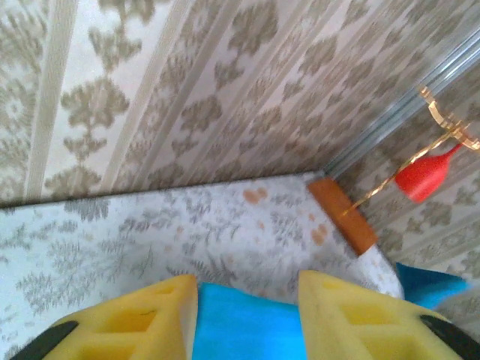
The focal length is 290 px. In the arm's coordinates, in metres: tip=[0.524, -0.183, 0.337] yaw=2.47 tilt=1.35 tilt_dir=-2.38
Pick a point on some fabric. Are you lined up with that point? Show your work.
Fabric: pixel (129, 95)
Spot straight below the gripper: below the image
Offset right in the image ~ -0.082 m
Offset up in the image ~ 0.258 m
Image right, in the arm's axes = (cos(yaw), sin(yaw)) = (cos(2.47), sin(2.47)) = (-0.783, 0.622)
Image up, in the arm's axes = (-sin(yaw), cos(yaw)) = (-0.622, -0.783)
Move = offset right * image right + offset up * image up = -0.082 * (-0.783, 0.622) + 0.258 * (-0.622, -0.783) = (-0.096, -0.253) m
Target = tip + move = (0.524, -0.183) + (-0.096, -0.253) = (0.428, -0.436) m
Length of the move = sqrt((-0.096)**2 + (-0.253)**2) = 0.271 m
Lined up (within 0.02 m)? 0.271 >= 0.02, so no
